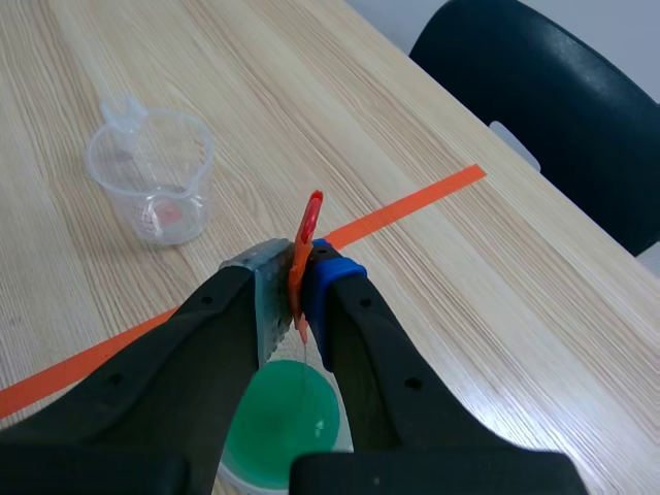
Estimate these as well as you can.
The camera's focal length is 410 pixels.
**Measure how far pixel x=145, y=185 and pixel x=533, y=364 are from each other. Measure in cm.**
roughly 39.0 cm

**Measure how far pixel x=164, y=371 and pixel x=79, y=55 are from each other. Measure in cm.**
roughly 56.3 cm

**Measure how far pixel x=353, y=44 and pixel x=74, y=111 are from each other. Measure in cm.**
roughly 36.3 cm

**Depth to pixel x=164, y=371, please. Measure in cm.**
roughly 6.7 cm

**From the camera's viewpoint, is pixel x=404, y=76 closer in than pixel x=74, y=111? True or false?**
false

